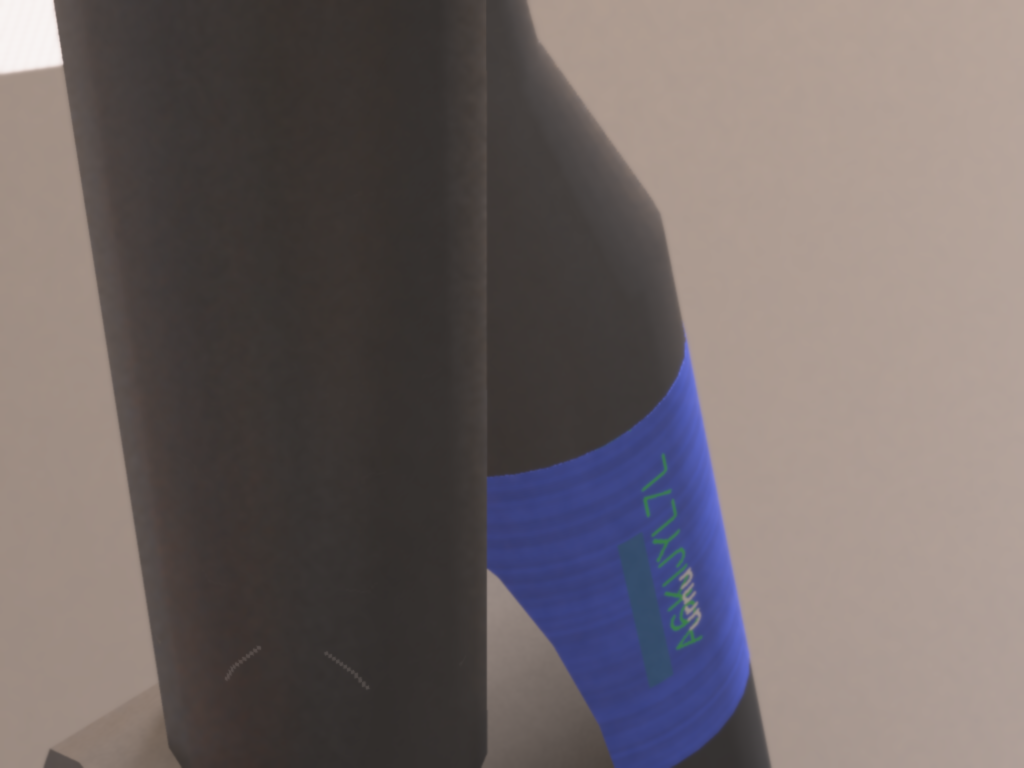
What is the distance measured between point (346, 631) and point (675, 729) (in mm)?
202

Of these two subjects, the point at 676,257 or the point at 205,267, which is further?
the point at 676,257

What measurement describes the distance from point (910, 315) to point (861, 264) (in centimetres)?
2.4

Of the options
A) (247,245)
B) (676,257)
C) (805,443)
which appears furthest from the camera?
(676,257)

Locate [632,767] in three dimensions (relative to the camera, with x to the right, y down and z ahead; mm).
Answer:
(22, 69, 579)

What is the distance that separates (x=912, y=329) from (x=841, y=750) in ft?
0.44

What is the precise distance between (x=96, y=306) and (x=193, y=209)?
48.6 cm

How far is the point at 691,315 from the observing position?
755 millimetres

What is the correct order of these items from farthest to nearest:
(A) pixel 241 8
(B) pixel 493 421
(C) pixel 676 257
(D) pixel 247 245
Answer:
(C) pixel 676 257 → (B) pixel 493 421 → (D) pixel 247 245 → (A) pixel 241 8

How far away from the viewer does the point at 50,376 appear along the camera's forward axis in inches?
30.91

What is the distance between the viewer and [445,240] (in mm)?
339

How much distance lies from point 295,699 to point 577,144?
152mm

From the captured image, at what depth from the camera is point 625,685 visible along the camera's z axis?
0.57 m

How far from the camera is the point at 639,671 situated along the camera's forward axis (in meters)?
0.57

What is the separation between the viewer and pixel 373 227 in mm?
328

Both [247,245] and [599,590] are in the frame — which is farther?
[599,590]

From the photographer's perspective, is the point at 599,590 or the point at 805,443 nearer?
the point at 599,590

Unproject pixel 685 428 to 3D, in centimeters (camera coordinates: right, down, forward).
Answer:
(3.0, 0.8, 55.4)

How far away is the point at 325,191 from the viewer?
0.32 metres

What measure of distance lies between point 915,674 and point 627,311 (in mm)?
150

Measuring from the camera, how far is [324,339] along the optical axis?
34.0 cm

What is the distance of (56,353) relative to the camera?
0.79 m

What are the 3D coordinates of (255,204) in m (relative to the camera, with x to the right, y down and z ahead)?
(-0.026, -0.018, 0.322)
